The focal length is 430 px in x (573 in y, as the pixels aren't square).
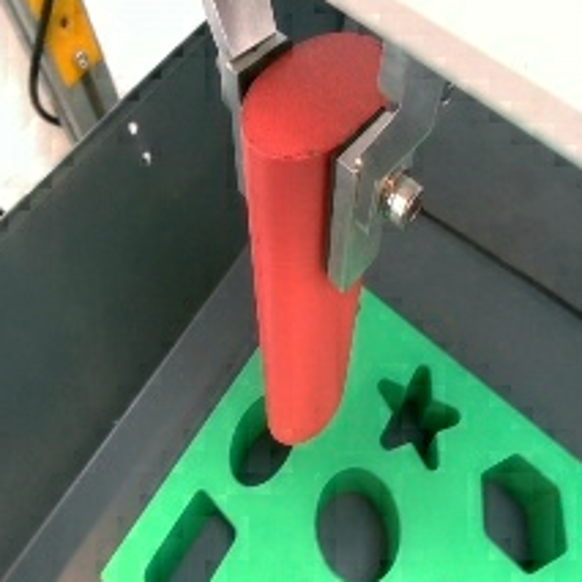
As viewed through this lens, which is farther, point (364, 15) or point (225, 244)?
point (225, 244)

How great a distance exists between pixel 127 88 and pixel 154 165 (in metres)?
0.091

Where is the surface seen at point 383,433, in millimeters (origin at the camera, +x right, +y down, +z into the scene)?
(63, 73, 290)

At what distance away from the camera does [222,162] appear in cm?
36.9

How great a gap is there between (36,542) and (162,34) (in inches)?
13.15

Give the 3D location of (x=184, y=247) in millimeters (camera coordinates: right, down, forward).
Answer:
(-90, -28, 360)

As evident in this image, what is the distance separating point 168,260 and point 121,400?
0.094 meters

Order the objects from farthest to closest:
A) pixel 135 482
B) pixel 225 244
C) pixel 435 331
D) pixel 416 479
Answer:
pixel 225 244
pixel 435 331
pixel 135 482
pixel 416 479

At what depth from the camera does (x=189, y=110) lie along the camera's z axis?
12.98 inches

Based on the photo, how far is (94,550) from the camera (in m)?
0.307

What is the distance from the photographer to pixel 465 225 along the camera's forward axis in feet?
1.314

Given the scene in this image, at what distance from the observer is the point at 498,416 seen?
0.285 metres

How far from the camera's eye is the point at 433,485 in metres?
0.269

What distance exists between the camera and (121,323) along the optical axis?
0.329 m

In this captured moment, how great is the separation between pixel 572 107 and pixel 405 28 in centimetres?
2.8

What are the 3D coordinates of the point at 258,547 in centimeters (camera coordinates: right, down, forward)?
(-2.0, 11.8, 25.9)

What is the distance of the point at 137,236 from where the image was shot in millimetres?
323

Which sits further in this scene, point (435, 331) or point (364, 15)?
point (435, 331)

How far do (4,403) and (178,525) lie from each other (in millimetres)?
130

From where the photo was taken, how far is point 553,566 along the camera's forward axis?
0.247 metres

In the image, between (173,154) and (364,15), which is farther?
(173,154)

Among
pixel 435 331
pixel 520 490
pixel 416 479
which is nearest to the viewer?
pixel 416 479
